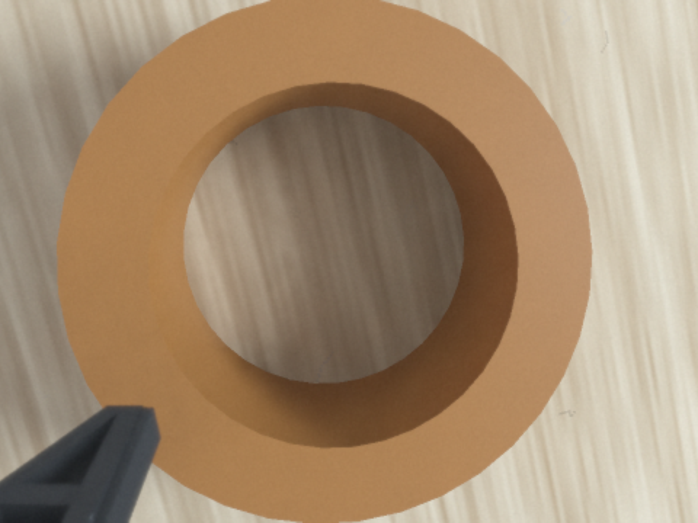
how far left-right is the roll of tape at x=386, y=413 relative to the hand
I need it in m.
left: 0.013
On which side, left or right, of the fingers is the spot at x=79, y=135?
left
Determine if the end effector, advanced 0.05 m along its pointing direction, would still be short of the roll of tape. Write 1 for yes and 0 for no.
1
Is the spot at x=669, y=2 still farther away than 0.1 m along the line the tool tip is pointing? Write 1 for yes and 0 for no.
1
